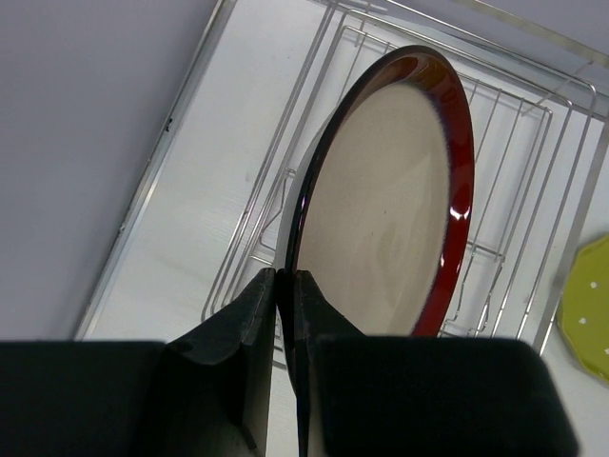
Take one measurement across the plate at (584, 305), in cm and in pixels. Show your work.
Actual span ≈ 14.1 cm
Edges: (583, 248), (583, 366)
Apparent span = 366 − 248 = 118 px
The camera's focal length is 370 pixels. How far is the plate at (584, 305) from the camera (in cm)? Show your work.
Depth = focal length × actual span / apparent span = 370 × 14.1 / 118 = 44.2 cm
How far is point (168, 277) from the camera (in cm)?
44.1
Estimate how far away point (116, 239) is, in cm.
44.8
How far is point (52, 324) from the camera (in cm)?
39.9
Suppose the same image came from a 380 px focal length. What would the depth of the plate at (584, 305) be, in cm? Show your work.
Depth = focal length × actual span / apparent span = 380 × 14.1 / 118 = 45.4 cm
